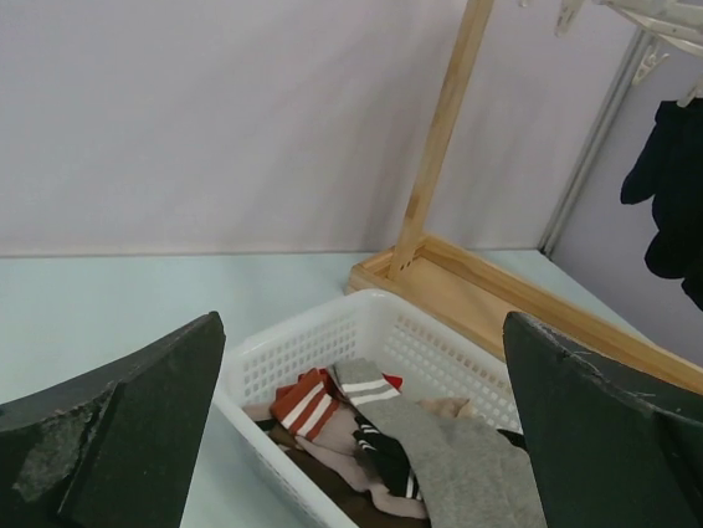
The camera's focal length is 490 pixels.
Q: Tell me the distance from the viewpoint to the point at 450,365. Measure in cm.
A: 54.0
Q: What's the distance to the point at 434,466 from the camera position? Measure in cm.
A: 43.6
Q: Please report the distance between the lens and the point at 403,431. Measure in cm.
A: 46.6
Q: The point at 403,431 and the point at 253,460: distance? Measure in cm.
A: 14.2
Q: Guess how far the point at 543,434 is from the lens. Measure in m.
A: 0.115
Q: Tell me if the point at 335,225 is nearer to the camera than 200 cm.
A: Yes
